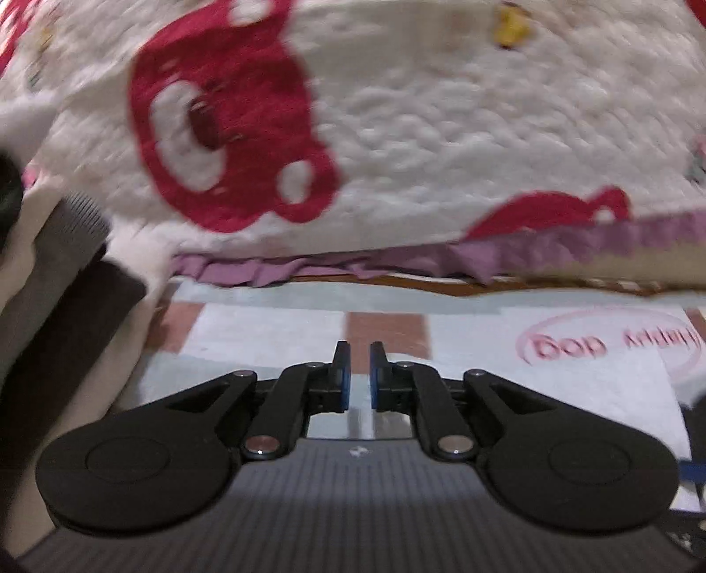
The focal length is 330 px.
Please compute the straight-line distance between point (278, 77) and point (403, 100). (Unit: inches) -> 4.1 in
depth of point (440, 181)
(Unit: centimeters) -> 27.3 cm
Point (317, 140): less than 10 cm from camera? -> nope
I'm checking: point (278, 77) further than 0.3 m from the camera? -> nope
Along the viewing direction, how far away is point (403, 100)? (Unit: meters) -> 0.237 m
